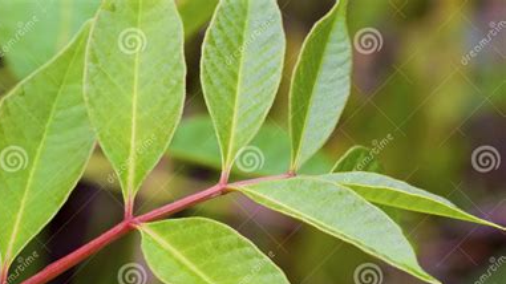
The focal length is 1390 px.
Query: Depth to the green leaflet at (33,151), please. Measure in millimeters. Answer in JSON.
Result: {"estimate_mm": 390}
